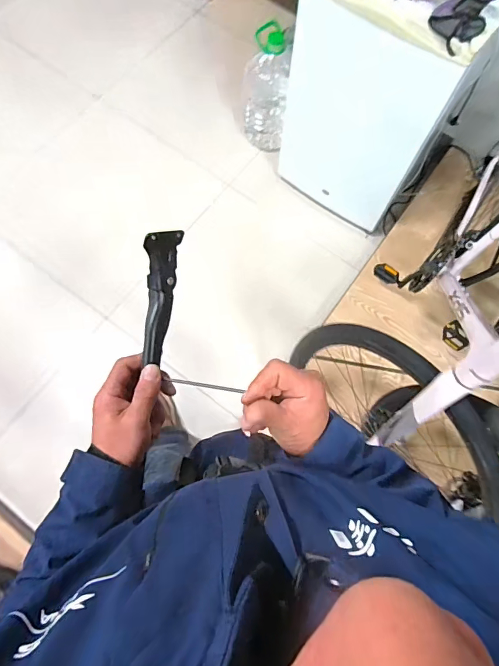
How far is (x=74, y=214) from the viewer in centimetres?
168.2

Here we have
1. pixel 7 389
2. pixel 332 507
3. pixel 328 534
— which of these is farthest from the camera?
pixel 7 389

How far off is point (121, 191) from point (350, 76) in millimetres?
979

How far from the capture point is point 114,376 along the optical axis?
1.568 ft

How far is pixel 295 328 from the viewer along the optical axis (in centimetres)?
164.6

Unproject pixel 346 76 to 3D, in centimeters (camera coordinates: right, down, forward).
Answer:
(31.1, -82.2, 127.2)

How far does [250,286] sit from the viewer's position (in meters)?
1.596

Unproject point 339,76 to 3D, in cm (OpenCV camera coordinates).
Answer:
(28.9, -82.2, 127.6)

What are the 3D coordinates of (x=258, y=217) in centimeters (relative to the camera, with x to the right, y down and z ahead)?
(3.8, -46.0, 161.3)

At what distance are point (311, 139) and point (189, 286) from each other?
2.305 ft

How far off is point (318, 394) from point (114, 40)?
204.3cm

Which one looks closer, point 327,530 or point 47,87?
point 327,530

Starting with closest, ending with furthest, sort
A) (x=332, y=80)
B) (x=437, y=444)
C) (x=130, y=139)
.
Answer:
(x=437, y=444) → (x=332, y=80) → (x=130, y=139)

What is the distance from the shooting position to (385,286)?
1492 mm

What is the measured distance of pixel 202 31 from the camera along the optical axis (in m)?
1.831

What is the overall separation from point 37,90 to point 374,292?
164.3 centimetres

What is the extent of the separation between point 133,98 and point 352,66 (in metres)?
0.980

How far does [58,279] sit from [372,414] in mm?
1297

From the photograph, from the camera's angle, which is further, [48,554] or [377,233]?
[377,233]

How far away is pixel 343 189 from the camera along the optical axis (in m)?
1.569

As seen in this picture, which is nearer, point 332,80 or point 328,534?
point 328,534

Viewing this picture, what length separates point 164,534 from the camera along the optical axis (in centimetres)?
32.2

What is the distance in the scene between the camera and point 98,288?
1609 mm
